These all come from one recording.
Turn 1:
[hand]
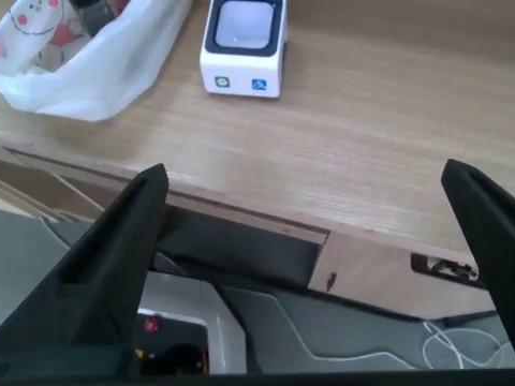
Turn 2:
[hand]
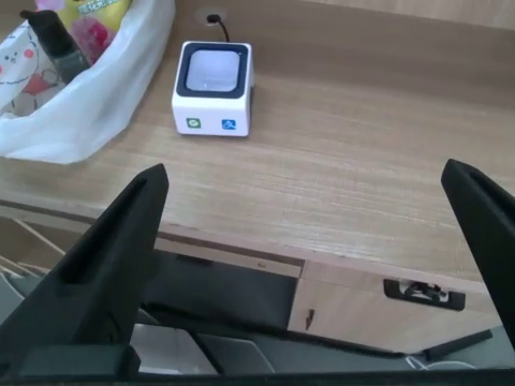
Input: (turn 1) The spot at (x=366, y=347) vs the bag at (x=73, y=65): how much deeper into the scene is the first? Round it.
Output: roughly 63 centimeters
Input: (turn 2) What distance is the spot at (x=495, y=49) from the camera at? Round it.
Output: roughly 56 centimeters
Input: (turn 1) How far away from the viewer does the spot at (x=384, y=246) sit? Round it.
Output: roughly 43 centimeters
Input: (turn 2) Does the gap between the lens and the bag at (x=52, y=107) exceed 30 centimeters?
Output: yes
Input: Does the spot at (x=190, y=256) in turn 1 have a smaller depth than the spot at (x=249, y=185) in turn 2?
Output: no
